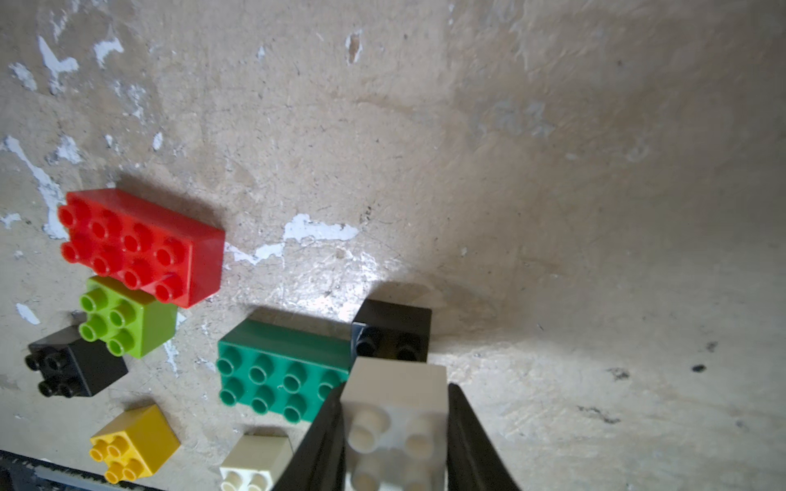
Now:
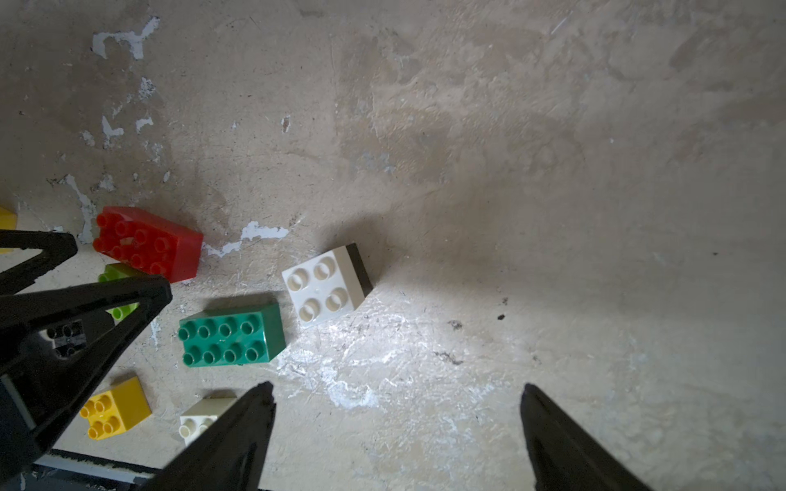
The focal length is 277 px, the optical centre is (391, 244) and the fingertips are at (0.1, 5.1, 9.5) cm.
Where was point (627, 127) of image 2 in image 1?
out of view
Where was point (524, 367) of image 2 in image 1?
[718, 434]
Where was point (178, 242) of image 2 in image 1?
[189, 251]
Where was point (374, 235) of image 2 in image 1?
[503, 240]
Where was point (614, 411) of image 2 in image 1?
out of view
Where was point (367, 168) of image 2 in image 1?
[500, 129]
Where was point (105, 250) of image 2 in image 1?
[82, 259]
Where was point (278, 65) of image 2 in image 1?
out of view
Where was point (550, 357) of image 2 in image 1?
[767, 424]
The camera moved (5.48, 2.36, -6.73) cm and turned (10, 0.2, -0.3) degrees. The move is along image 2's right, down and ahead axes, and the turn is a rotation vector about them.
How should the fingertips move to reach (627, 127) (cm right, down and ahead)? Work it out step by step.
In image 1: out of view, so can't triangulate
Estimated depth ≈ 14.7 cm
Right of the camera ≈ 12.6 cm
Down from the camera ≈ -5.8 cm
From the fingertips = (right, down, depth) - fingertips = (12.6, -5.8, 14.7) - (0.1, 5.1, 9.5) = (12.5, -10.9, 5.2) cm
Is that point where the fingertips would close? no
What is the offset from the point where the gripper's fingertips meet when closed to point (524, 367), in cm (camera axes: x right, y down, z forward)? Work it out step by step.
In image 1: (718, 434)
Lens distortion: small
Corrected for the turn = (718, 434) rotated by (-10, -0.2, 0.3) degrees = (765, 517)
Shift in x = 765 - 524 = 241 px
Pixels from centre = 765 - 391 = 374 px
Depth = (focal length × move right - pixels from centre × move ahead) / shift = (277 × 5.48 - 374 × (-6.73)) / 241 = (1517.96 - (-2517.02)) / 241 = 4034.98 / 241 = 16.7 cm
Right of the camera ≈ 8.1 cm
Down from the camera ≈ 7.0 cm
From the fingertips = (right, down, depth) - fingertips = (8.1, 7.0, 16.7) - (0.1, 5.1, 9.5) = (8.0, 1.9, 7.2) cm
Is that point where the fingertips would close? no
